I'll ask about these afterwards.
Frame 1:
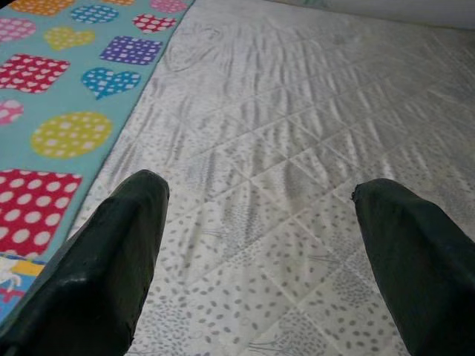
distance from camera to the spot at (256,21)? 1.035 metres
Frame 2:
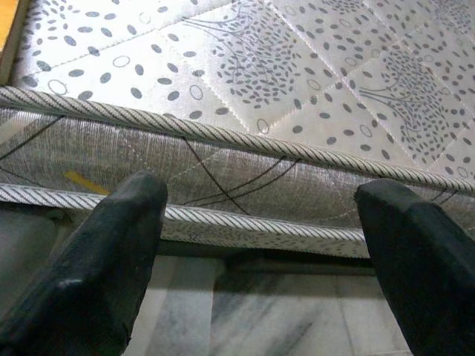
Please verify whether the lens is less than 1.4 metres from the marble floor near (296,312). Yes
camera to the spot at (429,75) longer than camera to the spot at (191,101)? Yes
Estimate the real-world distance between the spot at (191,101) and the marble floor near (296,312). 0.551 metres
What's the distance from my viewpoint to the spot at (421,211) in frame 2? 0.071 metres
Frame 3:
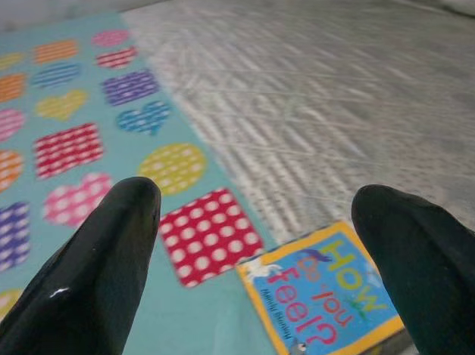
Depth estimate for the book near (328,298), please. 0.394 metres
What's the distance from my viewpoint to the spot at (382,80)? 0.741 metres
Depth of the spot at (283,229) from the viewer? 0.483 metres
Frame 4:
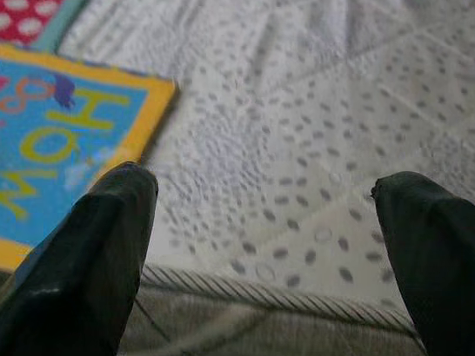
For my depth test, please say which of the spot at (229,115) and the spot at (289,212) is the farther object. The spot at (229,115)
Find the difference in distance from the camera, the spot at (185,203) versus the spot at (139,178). 0.121 metres
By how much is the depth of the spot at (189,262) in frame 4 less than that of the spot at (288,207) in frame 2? 0.042 metres
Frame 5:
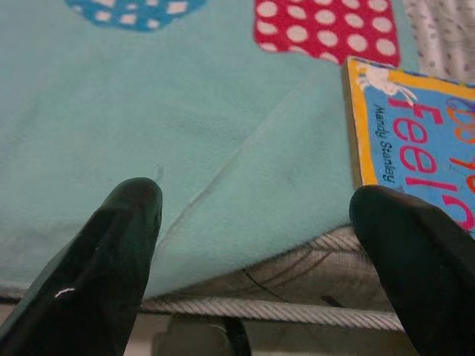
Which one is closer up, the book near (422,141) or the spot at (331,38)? The book near (422,141)
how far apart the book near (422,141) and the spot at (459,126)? 0.042 metres
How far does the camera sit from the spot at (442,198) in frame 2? 0.250 metres
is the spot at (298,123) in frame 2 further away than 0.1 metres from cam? Yes
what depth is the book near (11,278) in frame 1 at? 0.358 metres
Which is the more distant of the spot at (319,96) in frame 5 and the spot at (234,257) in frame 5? The spot at (319,96) in frame 5
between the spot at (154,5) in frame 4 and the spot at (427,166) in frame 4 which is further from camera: The spot at (154,5) in frame 4
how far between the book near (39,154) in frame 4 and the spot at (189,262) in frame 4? 0.115 metres
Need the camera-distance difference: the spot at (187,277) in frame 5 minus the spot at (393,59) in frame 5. -0.104 metres
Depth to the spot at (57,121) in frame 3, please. 0.730 metres
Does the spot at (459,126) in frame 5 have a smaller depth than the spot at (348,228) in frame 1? Yes
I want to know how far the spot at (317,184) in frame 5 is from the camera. 0.188 metres
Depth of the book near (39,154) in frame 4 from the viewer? 0.213 metres
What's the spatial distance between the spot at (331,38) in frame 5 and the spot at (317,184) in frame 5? 0.159 metres
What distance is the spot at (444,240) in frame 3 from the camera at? 0.064 metres
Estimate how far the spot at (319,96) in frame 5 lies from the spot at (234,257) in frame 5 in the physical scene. 0.139 metres
